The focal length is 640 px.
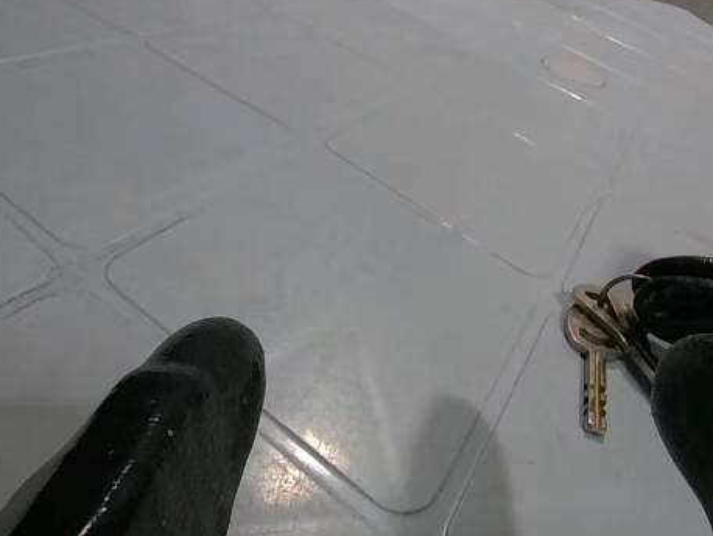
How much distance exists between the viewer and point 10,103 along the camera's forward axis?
0.220m

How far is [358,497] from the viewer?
124mm

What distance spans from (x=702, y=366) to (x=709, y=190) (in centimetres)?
26.6

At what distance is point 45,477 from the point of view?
6.4 cm

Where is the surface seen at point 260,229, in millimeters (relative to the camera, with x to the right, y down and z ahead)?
(-28, -11, 192)

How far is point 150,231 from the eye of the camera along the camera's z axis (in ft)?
0.590

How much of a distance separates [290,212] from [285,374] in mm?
71

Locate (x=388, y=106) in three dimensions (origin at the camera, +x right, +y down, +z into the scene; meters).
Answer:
(0.015, -0.075, 0.298)

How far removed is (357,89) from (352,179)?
0.090 metres

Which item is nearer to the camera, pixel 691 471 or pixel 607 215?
pixel 691 471

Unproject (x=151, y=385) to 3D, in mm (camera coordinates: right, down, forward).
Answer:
(-23, 14, 74)

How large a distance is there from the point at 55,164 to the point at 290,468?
12.4 centimetres

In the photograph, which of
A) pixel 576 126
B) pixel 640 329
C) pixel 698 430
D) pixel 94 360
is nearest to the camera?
pixel 698 430

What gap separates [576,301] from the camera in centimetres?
19.8

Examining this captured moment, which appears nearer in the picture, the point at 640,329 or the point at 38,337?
the point at 38,337

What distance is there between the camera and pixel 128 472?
63 millimetres

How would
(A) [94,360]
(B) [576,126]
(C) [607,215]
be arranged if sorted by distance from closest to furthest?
(A) [94,360] < (C) [607,215] < (B) [576,126]

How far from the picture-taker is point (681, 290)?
0.167m

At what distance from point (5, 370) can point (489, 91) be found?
0.289 meters

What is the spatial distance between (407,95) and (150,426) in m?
0.272

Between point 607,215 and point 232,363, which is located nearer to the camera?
point 232,363

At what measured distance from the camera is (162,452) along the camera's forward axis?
6.7 cm

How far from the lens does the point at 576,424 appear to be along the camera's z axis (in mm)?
154
